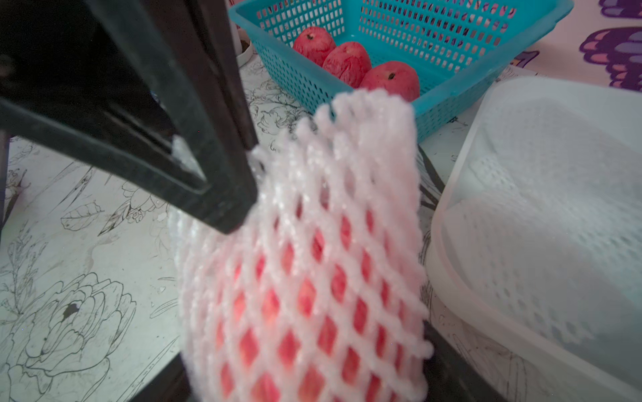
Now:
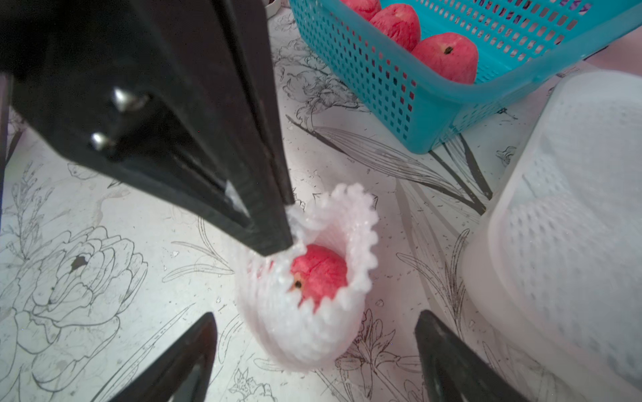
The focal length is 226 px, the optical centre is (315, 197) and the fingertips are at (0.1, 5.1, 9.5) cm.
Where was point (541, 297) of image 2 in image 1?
[491, 283]
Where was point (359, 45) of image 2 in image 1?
[314, 82]
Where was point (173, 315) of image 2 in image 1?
[161, 349]
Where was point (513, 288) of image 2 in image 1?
[462, 277]
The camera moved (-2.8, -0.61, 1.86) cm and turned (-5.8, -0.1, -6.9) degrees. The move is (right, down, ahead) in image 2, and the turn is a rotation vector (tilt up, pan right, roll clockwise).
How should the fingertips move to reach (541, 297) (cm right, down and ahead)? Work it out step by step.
Match in image 1: (491, 283)
Lens distortion: small
With the camera's turn undone = (491, 283) rotated by (5.8, 0.1, 6.9) degrees = (475, 277)
Parallax in x = 475 − 541 = -66 px
Pixels from centre = 475 − 315 = 160 px
Depth = (focal length × move right − pixels from centre × move ahead) / parallax = (226 × (-2.8) − 160 × 1.86) / (-66) = (-632.8 − 297.6) / (-66) = -930.4 / (-66) = 14.1 cm
Right of the camera ≈ 14.2 cm
Down from the camera ≈ 5.8 cm
From the fingertips = (right, down, depth) − fingertips = (14.2, 5.8, 14.1) − (0.1, 5.1, 9.5) = (14.1, 0.7, 4.6) cm
Between the fingers? no
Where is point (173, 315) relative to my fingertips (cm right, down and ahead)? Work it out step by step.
Match in image 1: (161, 349)
Lens distortion: small
With the camera's turn undone = (161, 349) rotated by (5.8, 0.1, 6.9) degrees = (155, 300)
Parallax in x = 155 − 173 = -18 px
Pixels from centre = 155 − 315 = -160 px
Depth = (focal length × move right − pixels from centre × move ahead) / parallax = (226 × (-2.8) − (-160) × 1.86) / (-18) = (-632.8 − (-297.6)) / (-18) = -335.2 / (-18) = 18.6 cm
Right of the camera ≈ -11.7 cm
Down from the camera ≈ 9.1 cm
From the fingertips = (right, down, depth) − fingertips = (-11.7, 9.1, 18.6) − (0.1, 5.1, 9.5) = (-11.8, 4.0, 9.1) cm
Between the fingers? no
